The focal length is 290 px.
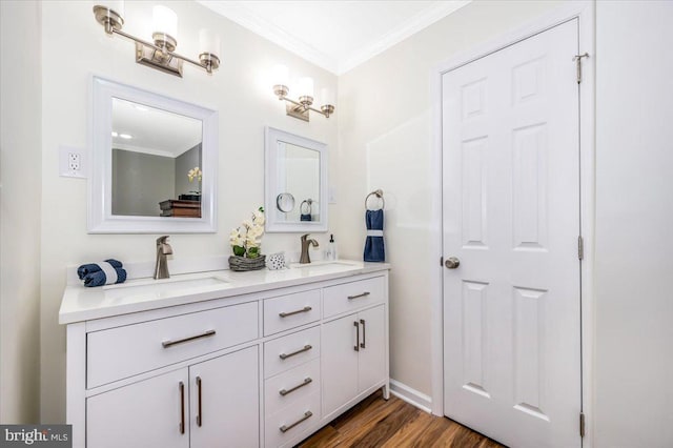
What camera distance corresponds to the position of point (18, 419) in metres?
0.91

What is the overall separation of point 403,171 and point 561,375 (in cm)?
136

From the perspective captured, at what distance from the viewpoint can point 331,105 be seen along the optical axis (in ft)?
7.14

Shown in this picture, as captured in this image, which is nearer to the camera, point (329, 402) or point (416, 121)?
point (329, 402)

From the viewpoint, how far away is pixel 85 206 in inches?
51.4

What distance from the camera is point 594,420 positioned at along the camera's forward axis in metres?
1.25

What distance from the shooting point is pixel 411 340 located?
6.31 ft

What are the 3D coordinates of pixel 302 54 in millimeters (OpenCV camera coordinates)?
(-254, -1263, 2162)

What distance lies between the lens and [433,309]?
179 centimetres

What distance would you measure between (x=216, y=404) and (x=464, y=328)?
132cm

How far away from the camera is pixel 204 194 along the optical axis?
167 centimetres

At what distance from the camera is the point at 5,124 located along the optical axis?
0.75 metres

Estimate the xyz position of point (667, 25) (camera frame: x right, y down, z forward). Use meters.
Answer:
(1.24, -0.74, 1.09)

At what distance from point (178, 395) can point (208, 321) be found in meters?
0.27

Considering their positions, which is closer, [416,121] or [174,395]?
[174,395]

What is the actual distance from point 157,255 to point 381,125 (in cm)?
164

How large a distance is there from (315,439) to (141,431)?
2.96 ft

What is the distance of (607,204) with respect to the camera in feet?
3.97

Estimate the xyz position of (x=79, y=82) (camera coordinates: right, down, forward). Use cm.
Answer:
(-115, -63, 130)

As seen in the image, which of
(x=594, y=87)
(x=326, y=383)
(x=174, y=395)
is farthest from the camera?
(x=326, y=383)

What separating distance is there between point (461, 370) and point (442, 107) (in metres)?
1.56

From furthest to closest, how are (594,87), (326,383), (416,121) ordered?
1. (416,121)
2. (326,383)
3. (594,87)

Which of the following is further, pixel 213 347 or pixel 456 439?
pixel 456 439
